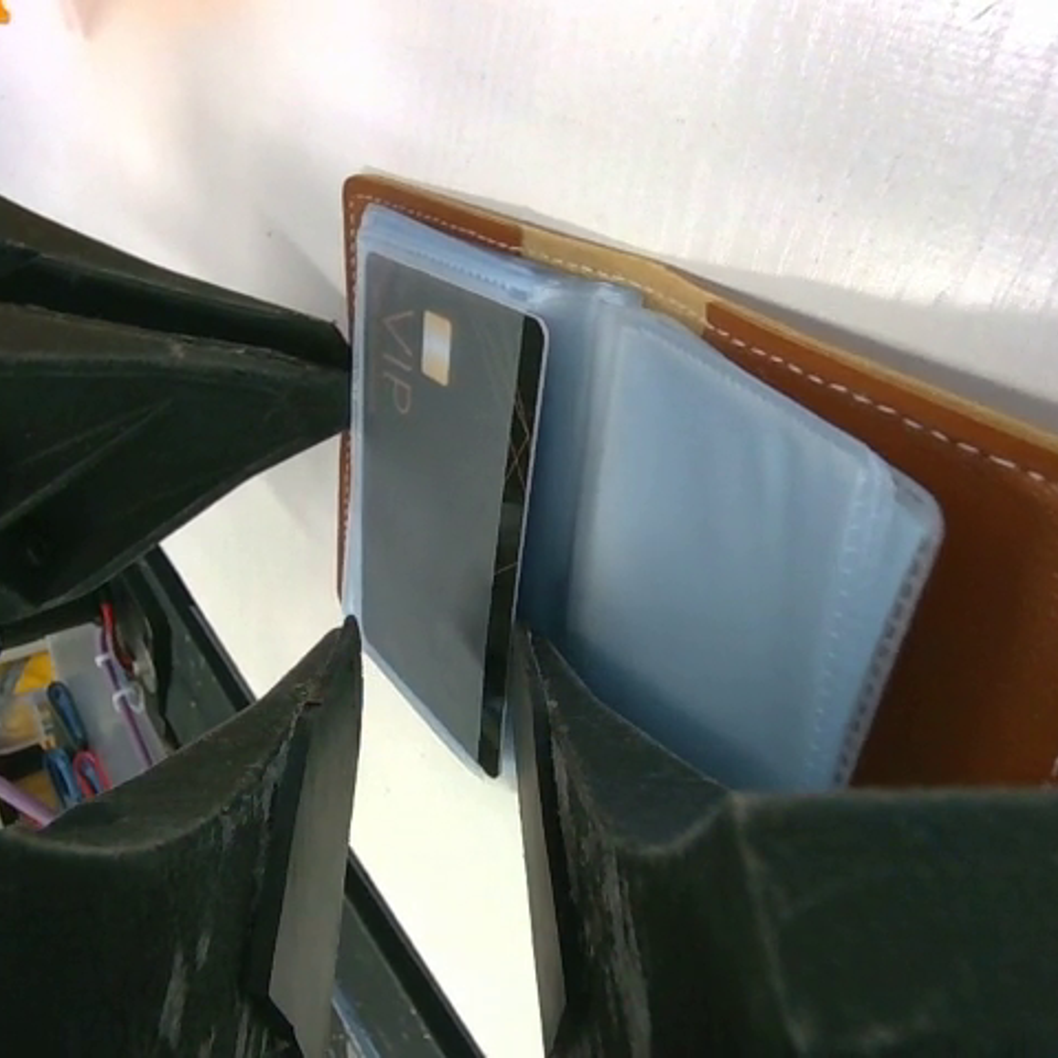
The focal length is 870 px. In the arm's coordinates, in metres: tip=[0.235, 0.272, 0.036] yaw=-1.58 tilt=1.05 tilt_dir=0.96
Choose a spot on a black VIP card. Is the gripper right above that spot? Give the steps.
Black VIP card: at (452, 358)
Going straight down, the gripper lands at: (484, 632)
Gap right in the image: about -0.008 m
Gap up in the image: about 0.047 m
Image right, in the arm's axes = (cos(yaw), sin(yaw)) = (cos(-1.58), sin(-1.58)) = (-0.009, -1.000)
Image up, in the arm's axes = (-sin(yaw), cos(yaw)) = (1.000, -0.009)
Move = gap right * image right + gap up * image up = -0.008 * (-0.009, -1.000) + 0.047 * (1.000, -0.009) = (0.047, 0.008) m
Goal = tip + move = (0.235, 0.272) + (0.047, 0.008) = (0.282, 0.280) m
Distance to move = sqrt(0.047^2 + 0.008^2) = 0.048 m
Lined up (within 0.02 m)? 0.048 >= 0.02, so no
